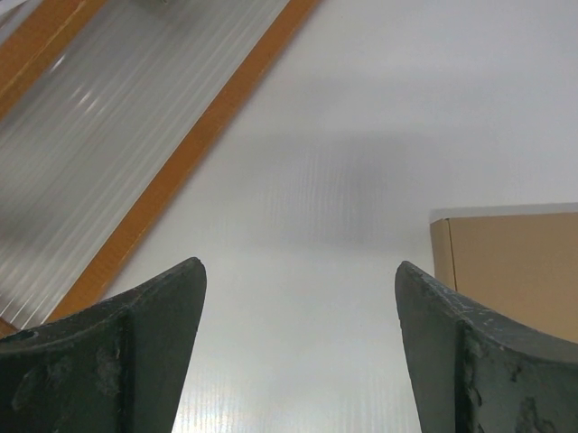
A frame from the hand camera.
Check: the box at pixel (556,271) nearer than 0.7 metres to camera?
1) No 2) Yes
2)

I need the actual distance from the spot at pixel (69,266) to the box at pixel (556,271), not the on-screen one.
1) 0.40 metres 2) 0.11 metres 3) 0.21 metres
1)

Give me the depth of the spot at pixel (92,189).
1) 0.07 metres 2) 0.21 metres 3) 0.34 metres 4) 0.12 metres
3)

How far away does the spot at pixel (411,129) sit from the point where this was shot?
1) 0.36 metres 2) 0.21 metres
1)

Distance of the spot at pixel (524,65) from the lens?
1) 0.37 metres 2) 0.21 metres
1)

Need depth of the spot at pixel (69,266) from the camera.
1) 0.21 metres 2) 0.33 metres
2)

